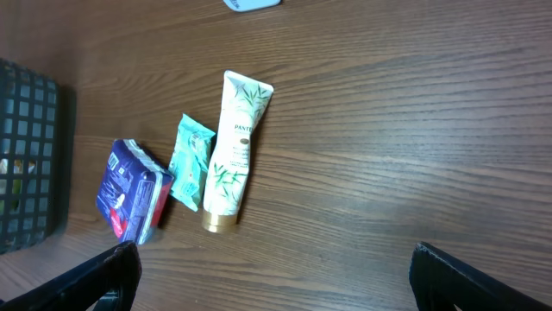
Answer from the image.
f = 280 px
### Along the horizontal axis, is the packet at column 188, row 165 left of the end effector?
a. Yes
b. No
a. Yes

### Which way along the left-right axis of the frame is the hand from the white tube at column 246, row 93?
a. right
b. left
a. right

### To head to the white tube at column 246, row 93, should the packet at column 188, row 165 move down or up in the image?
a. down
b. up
b. up

